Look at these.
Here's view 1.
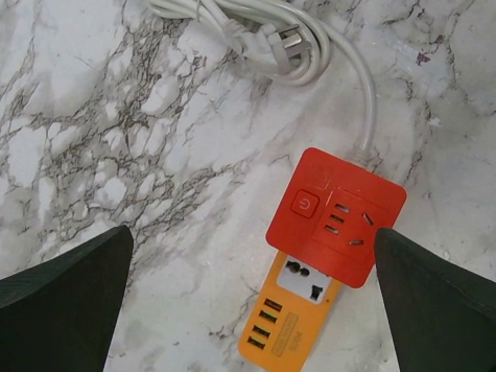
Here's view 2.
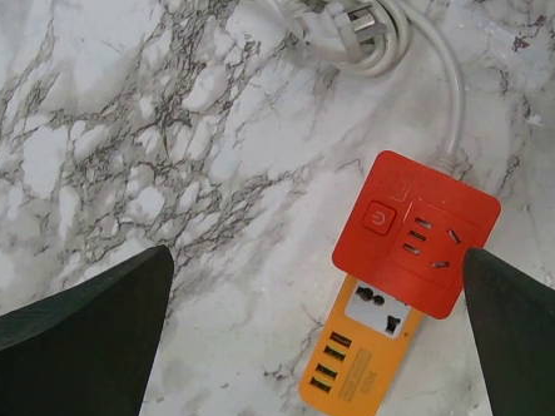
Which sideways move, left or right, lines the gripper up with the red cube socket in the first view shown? Right.
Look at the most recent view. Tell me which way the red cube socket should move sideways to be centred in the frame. Left.
